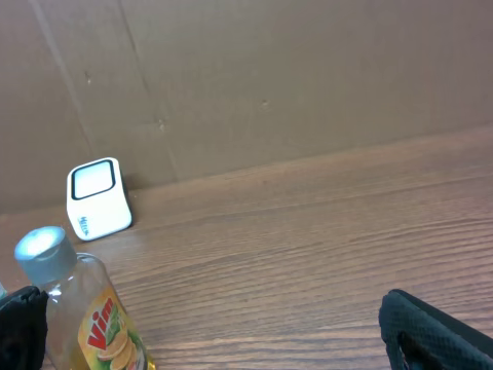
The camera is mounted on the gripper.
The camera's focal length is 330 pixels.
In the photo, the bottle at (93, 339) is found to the left of the gripper.
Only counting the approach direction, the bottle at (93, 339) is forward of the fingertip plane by 0.085 m.
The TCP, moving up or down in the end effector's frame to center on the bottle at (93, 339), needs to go 0.115 m down.
